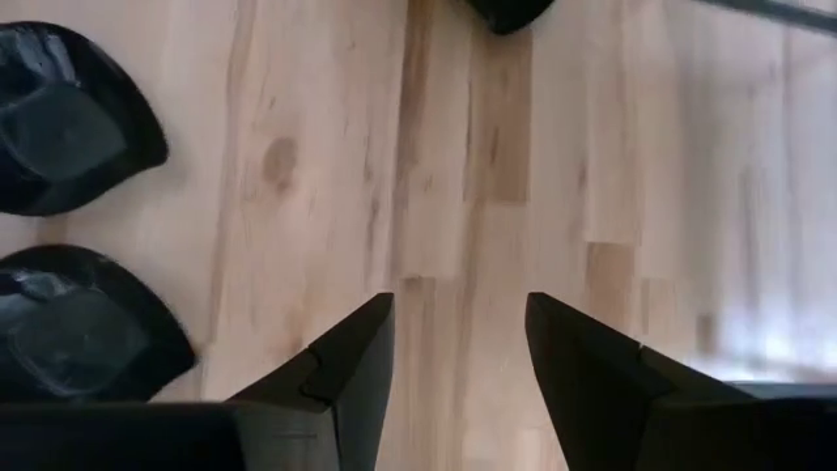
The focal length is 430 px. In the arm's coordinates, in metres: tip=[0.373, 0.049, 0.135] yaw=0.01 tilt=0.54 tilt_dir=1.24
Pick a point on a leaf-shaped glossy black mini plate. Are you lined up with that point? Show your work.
Leaf-shaped glossy black mini plate: at (83, 139)
Going straight down, the gripper lands at: (395, 303)
Gap right in the image ≈ -0.165 m
Gap up in the image ≈ 0.083 m
Image right, in the arm's axes = (cos(yaw), sin(yaw)) = (cos(0.01), sin(0.01)) = (1.000, 0.010)
Image up, in the arm's axes = (-sin(yaw), cos(yaw)) = (-0.010, 1.000)
Move = gap right × image right + gap up × image up = -0.165 × (1.000, 0.010) + 0.083 × (-0.010, 1.000) = (-0.166, 0.081) m
Target = tip + move = (0.373, 0.049) + (-0.166, 0.081) = (0.207, 0.130) m
Distance to move = √((-0.166)² + 0.081²) = 0.185 m
Lined up (within 0.02 m)? 0.185 ≥ 0.02, so no
